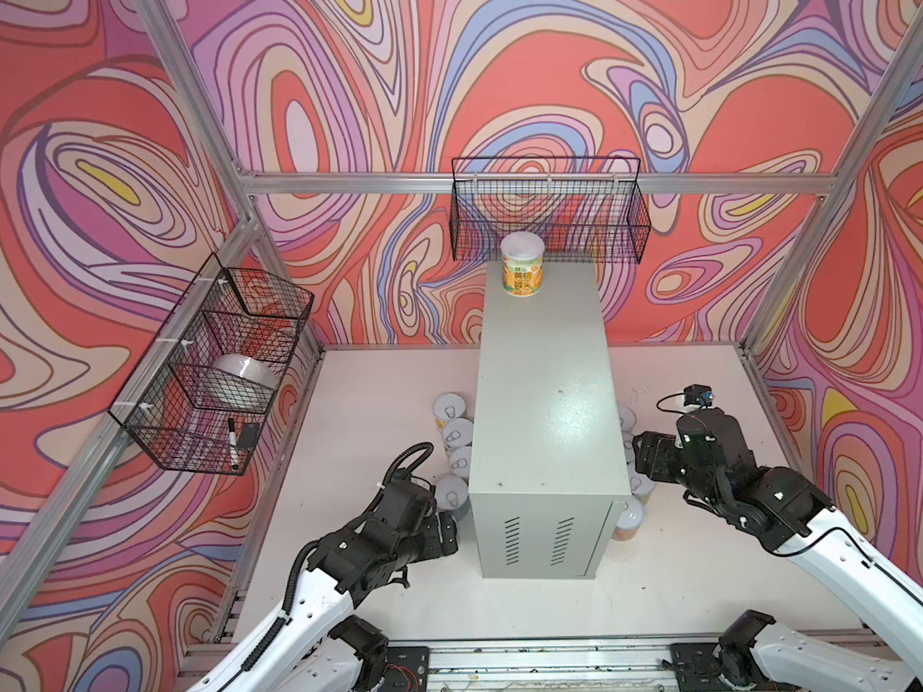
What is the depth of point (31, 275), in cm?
53.2
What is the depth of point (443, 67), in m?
0.799
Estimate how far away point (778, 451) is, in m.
1.040
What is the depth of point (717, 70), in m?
0.804
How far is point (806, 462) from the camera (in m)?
1.058
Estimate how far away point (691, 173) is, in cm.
93.4
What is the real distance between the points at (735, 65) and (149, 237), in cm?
101.9
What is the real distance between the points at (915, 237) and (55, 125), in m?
1.249
